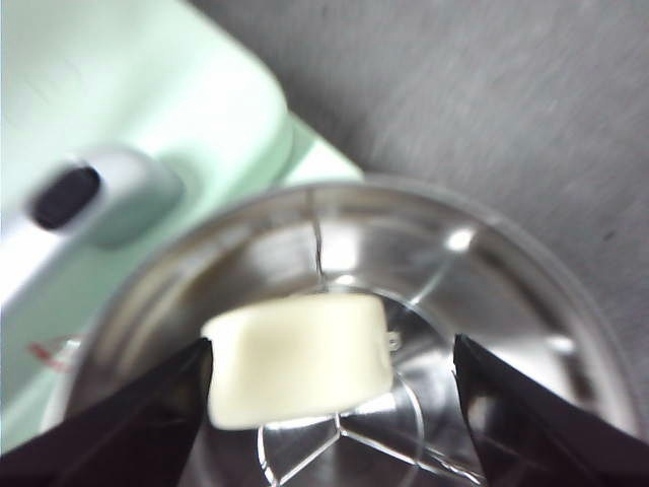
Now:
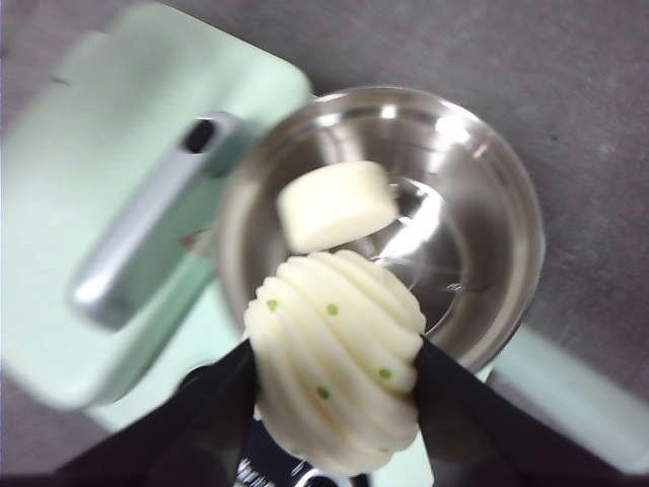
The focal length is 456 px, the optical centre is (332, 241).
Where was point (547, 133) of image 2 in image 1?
[599, 227]
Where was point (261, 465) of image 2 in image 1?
out of view
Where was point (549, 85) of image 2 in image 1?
[613, 161]
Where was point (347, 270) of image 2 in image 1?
moved
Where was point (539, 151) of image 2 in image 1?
[586, 251]
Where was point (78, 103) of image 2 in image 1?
out of view
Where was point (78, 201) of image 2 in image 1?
out of view
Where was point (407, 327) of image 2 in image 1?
moved
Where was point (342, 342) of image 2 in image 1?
out of view
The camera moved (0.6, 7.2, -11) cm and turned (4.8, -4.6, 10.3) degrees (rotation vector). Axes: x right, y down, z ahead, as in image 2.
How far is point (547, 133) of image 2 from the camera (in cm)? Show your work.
Same point in image 1: (599, 227)
Lens distortion: small
Without the rotation = (599, 227) rotated by (-4.8, 4.6, -10.3) degrees = (646, 212)
Parallax in x = 646 − 547 = 99 px
Pixels from centre = 646 − 332 = 314 px
Depth = (focal length × move right − pixels from centre × move ahead) ÷ parallax = (456 × 0.6 − 314 × (-11)) ÷ 99 = (273.6 − (-3454)) ÷ 99 = 3727.6 ÷ 99 = 37.7 cm
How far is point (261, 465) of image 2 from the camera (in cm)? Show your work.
Same point in image 1: out of view, so can't triangulate
Estimated depth ≈ 27.2 cm
